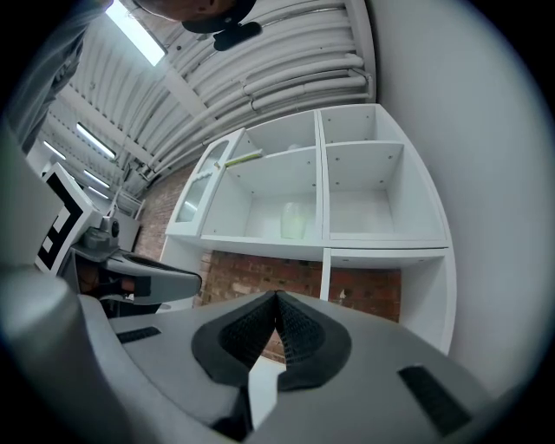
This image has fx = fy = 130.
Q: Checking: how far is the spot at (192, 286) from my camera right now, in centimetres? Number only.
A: 10.7
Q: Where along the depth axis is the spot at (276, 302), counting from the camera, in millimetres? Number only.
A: 98
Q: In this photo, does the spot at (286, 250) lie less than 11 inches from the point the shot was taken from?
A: Nope
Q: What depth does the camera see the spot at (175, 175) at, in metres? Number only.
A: 1.793
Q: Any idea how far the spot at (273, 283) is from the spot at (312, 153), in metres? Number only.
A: 0.551
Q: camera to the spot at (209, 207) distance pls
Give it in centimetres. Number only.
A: 46.0
